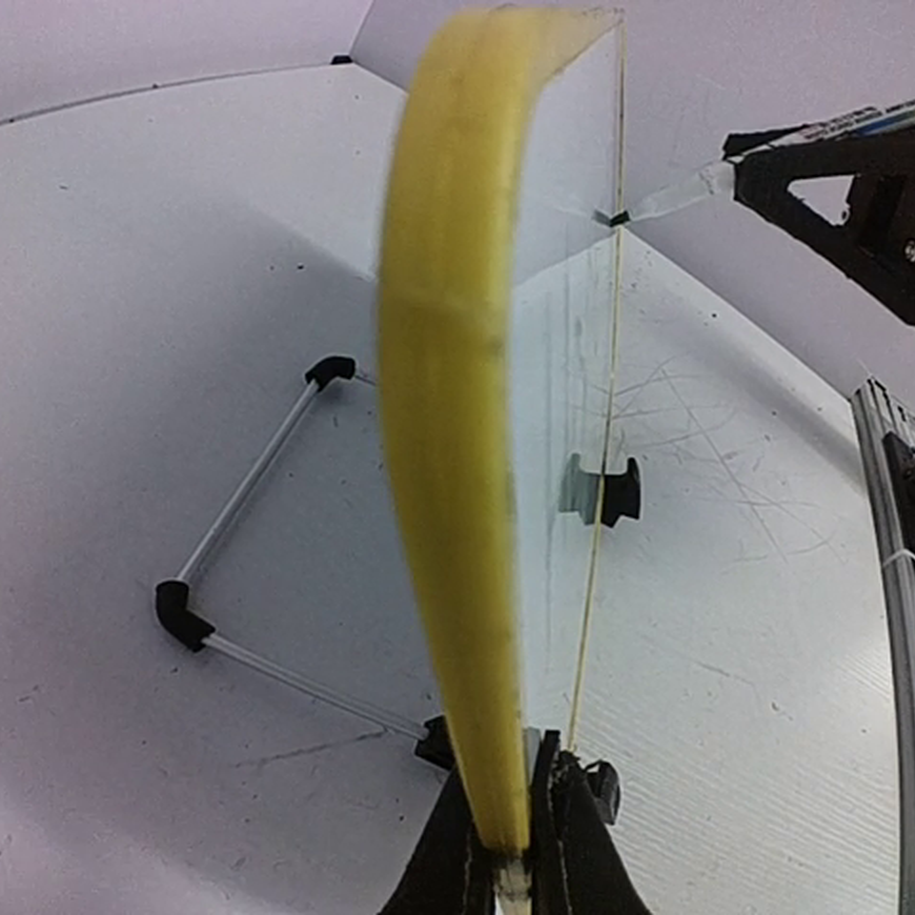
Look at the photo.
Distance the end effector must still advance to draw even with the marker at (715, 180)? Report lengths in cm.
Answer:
14.2 cm from the fingertips.
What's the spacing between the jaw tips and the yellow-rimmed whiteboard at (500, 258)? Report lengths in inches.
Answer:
The fingertips are 3.4 in from the yellow-rimmed whiteboard at (500, 258).
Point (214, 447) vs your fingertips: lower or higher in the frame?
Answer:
In the frame, point (214, 447) appears higher than the fingertips.
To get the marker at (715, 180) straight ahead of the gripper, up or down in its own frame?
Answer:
For pointing at the marker at (715, 180), the required vertical shift in the end effector's frame is up.
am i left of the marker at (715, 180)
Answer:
yes
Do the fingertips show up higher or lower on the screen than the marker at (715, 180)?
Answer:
In the image, the fingertips appear lower than the marker at (715, 180).
